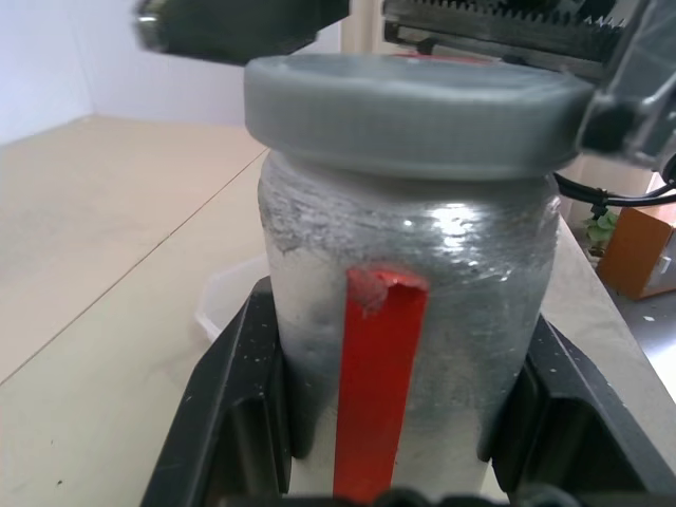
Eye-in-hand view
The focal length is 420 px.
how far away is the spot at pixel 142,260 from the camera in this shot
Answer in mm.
Roughly 322 mm.
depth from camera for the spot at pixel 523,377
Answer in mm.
It's about 65 mm away.
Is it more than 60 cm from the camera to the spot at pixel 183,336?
No.
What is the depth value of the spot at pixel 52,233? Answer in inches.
Its depth is about 14.1 in.
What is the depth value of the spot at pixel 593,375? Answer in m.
Estimated at 0.064 m.
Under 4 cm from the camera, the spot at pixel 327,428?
No.
